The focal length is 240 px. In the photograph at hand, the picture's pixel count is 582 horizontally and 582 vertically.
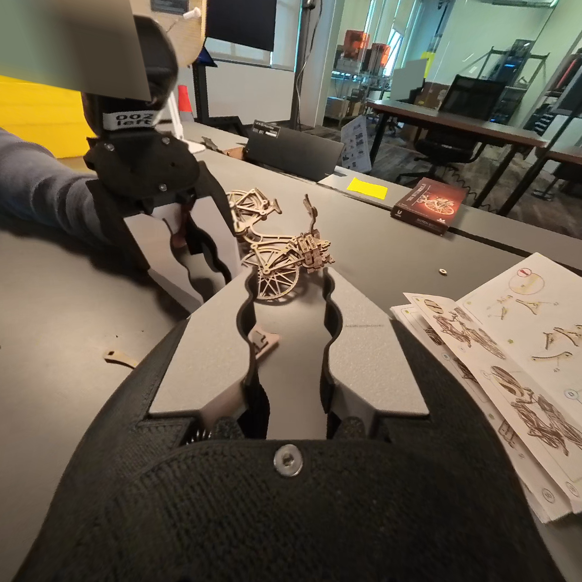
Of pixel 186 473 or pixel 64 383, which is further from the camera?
pixel 64 383

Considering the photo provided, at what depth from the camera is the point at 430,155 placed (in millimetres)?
2401

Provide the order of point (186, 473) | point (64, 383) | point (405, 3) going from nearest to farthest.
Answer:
point (186, 473)
point (64, 383)
point (405, 3)

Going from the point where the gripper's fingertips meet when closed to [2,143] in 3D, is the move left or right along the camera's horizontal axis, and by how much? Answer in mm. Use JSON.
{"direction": "left", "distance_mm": 288}

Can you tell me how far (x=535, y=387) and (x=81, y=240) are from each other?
1.486 ft

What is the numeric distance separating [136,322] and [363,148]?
241.8cm

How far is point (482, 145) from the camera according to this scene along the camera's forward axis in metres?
2.268

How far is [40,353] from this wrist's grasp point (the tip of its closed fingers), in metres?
0.189

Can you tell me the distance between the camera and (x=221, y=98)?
3297mm

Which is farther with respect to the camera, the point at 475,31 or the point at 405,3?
the point at 405,3

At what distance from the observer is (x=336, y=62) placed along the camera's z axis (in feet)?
14.984

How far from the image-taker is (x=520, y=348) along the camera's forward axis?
22.4cm

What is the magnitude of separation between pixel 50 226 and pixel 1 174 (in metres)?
0.057

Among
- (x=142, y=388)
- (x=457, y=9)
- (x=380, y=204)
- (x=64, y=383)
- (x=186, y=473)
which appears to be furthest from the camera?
(x=457, y=9)

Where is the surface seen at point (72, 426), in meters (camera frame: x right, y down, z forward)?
(-0.130, 0.080, 0.145)

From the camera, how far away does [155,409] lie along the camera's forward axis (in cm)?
6.4

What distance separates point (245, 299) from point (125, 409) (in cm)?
5.4

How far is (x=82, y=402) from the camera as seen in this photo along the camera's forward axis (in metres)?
0.155

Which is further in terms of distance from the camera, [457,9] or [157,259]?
[457,9]

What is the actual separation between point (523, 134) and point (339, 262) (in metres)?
2.331

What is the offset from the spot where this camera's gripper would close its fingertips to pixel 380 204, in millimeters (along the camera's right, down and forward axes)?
(173, -152, 317)

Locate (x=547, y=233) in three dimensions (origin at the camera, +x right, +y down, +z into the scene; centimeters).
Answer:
(48.8, -10.9, 46.5)

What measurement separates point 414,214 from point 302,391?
36.4cm

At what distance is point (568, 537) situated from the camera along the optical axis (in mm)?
137

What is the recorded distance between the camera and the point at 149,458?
2.13 inches

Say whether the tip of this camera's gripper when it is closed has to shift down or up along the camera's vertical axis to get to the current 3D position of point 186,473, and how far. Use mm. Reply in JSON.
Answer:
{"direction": "down", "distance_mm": 50}

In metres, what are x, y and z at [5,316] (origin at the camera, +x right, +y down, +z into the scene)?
(-0.224, 0.020, 0.191)
